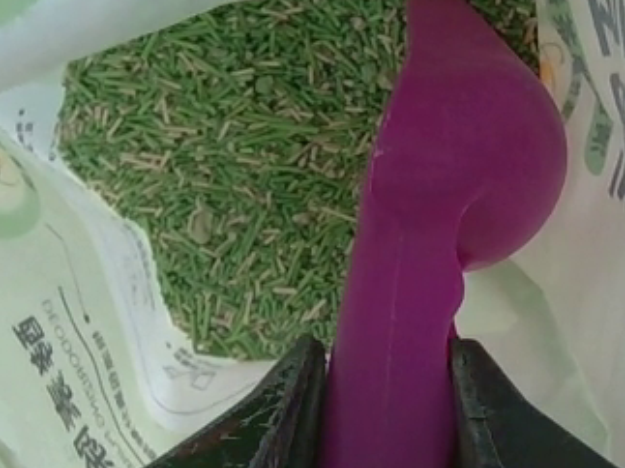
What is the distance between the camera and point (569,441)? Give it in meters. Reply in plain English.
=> Relative to the camera, point (569,441) sits at a depth of 0.089 m.
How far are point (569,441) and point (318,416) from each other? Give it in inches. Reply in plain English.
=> Measured point to point, point (569,441) and point (318,416) are 1.6 in apart.
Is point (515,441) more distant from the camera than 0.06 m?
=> yes
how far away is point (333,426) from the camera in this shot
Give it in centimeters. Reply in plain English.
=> The distance from the camera to point (333,426) is 11.5 cm.
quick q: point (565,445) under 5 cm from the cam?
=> no
